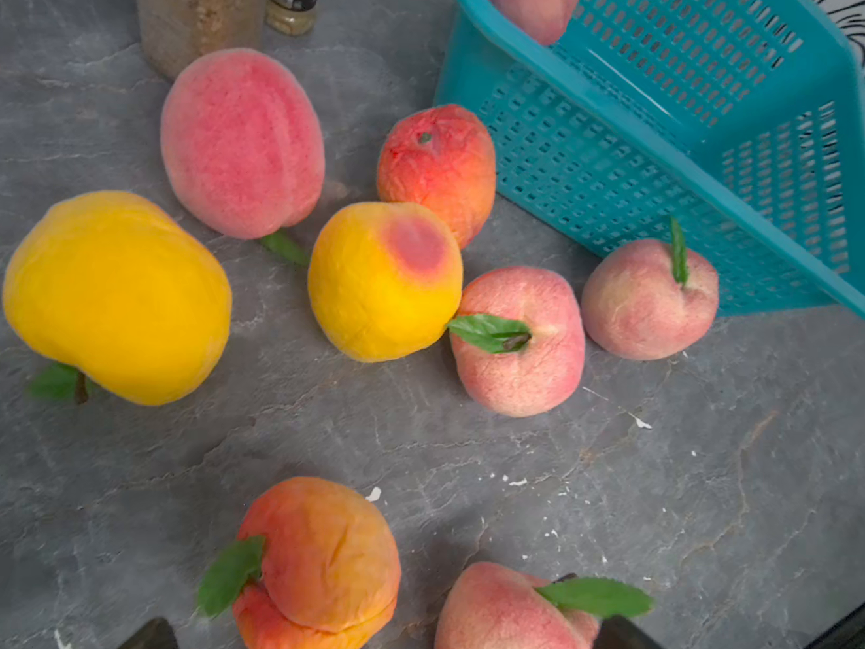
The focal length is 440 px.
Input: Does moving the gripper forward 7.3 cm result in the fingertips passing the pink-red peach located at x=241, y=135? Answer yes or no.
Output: no
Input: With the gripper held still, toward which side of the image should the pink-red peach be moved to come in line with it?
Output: right
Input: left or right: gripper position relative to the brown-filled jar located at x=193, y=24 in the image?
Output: right
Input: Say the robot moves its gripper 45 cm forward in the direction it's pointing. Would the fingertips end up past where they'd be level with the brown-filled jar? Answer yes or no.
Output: yes
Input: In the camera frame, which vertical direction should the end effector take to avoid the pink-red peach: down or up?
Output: down
